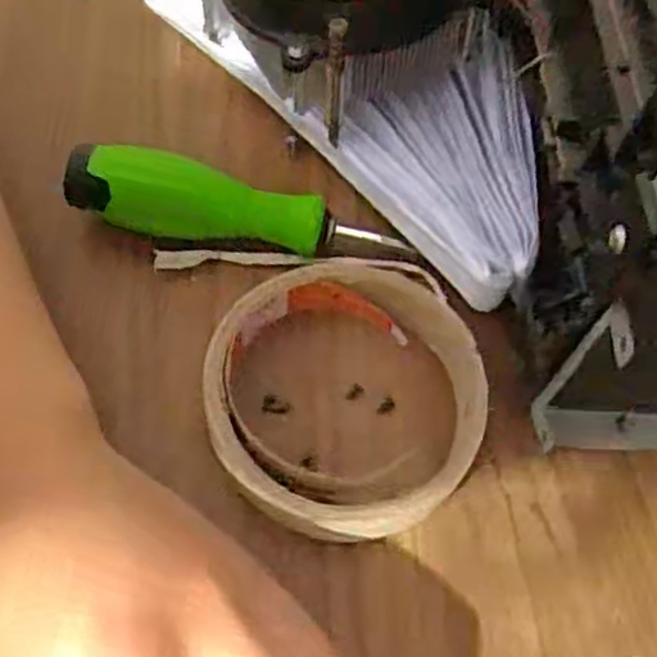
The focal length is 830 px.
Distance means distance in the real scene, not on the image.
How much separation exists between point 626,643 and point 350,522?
0.09 metres

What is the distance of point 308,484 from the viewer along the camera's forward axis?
0.852 feet

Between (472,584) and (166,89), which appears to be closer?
(472,584)

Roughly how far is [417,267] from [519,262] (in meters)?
0.04

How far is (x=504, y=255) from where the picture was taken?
28.9cm

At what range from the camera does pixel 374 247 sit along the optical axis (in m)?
0.31

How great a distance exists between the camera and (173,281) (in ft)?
0.99

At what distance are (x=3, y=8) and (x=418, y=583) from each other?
302 mm

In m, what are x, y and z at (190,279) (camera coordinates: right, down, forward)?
(-0.052, -0.019, 0.304)

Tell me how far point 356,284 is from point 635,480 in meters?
0.11

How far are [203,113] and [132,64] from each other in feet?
0.13

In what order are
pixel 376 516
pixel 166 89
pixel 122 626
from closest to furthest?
pixel 122 626 < pixel 376 516 < pixel 166 89

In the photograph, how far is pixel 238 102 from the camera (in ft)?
1.15

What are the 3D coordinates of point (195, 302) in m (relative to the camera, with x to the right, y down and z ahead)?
(-0.049, -0.010, 0.299)

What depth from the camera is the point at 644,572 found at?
27.7 centimetres

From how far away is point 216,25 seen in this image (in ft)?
1.08

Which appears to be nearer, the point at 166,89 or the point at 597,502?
the point at 597,502

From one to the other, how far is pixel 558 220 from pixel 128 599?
181 mm

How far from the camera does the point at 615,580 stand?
275 mm

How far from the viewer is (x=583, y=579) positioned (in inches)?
10.80

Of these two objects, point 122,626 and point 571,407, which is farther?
point 571,407

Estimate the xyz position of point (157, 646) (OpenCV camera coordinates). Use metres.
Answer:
(-0.039, 0.070, 0.194)

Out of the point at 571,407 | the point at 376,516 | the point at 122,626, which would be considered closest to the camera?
the point at 122,626
